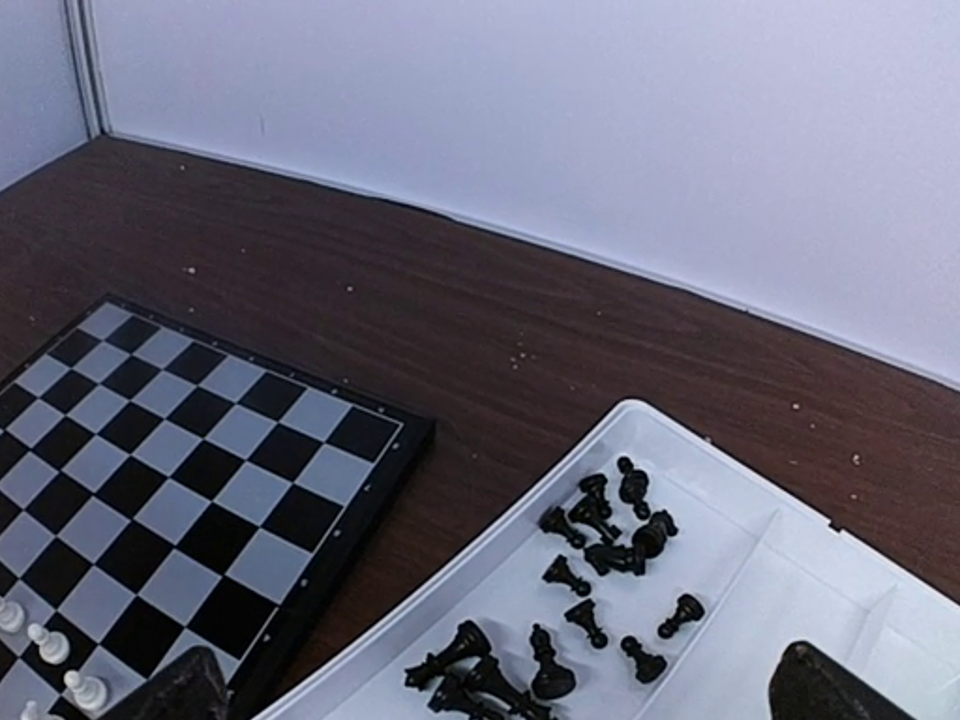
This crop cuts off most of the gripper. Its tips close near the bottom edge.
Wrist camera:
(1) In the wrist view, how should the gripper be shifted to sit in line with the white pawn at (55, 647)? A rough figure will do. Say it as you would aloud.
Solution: twenty centimetres left, twelve centimetres down
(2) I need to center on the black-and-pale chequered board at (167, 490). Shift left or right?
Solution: left
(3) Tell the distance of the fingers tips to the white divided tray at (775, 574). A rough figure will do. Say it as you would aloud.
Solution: twenty-seven centimetres
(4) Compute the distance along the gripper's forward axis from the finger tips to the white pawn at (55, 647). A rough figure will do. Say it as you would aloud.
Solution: eight centimetres
